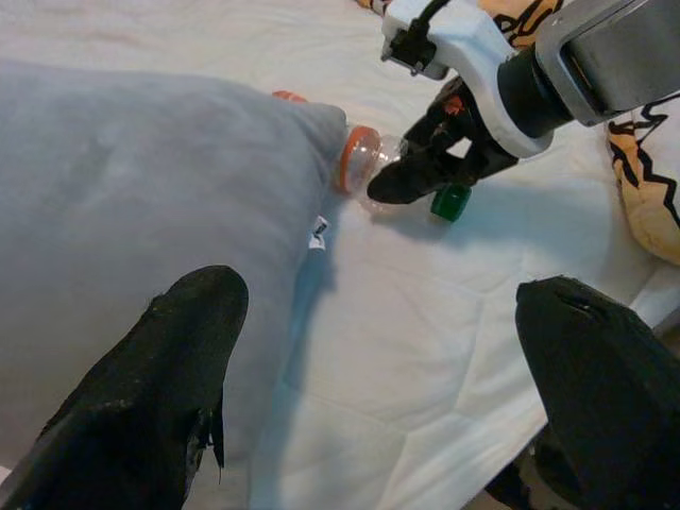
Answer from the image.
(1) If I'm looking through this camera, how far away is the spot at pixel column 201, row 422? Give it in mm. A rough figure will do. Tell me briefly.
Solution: 78mm.
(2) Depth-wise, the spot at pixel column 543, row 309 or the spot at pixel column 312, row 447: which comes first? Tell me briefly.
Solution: Should be the spot at pixel column 543, row 309.
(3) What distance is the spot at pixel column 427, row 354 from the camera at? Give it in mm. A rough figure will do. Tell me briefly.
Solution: Looks like 305mm.
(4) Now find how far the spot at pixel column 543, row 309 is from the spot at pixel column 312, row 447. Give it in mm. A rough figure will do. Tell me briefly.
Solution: 225mm or so.
